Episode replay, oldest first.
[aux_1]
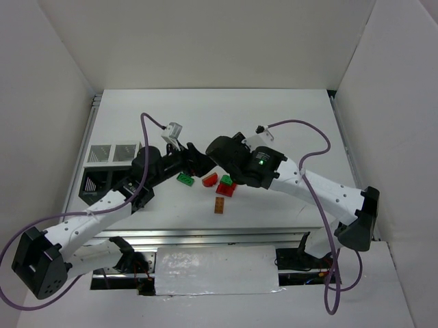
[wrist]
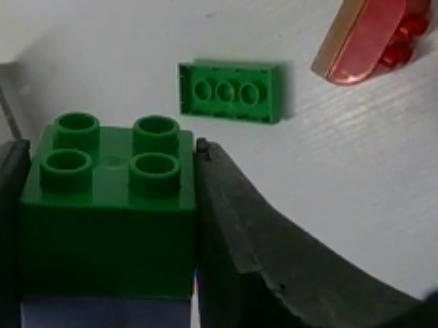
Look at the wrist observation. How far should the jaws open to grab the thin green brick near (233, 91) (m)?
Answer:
0.033
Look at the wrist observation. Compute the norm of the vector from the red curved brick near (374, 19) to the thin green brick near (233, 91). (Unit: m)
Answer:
0.103
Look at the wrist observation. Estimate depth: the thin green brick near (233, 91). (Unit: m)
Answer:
0.418
